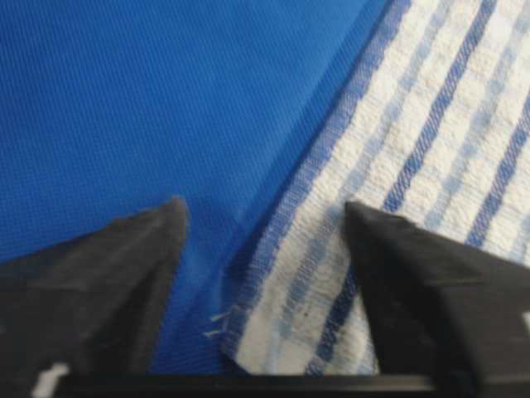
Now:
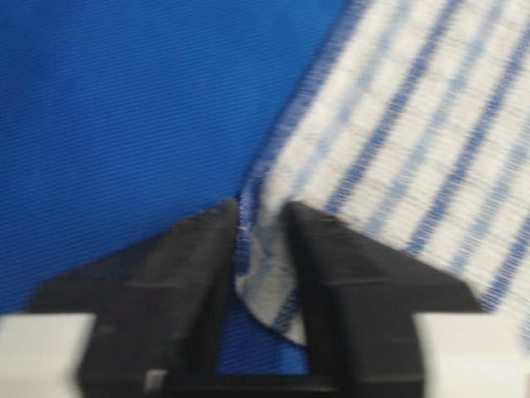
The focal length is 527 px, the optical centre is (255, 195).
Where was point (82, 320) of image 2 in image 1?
moved
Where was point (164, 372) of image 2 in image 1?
on the gripper
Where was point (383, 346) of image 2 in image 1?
on the gripper
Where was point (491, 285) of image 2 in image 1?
hidden
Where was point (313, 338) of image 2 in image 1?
on the gripper
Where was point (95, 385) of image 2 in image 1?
on the gripper
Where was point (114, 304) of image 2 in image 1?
on the gripper
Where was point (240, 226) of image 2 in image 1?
moved
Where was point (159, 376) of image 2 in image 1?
on the gripper
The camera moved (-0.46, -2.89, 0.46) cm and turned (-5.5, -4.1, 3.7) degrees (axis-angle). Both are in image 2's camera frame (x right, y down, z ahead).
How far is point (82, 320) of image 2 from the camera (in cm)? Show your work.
In image 1: it moved, so can't triangulate
Estimated depth ≈ 8.8 cm
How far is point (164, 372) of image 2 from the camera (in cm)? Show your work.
In image 1: it moves with the camera, so can't triangulate
Estimated depth ≈ 8.8 cm
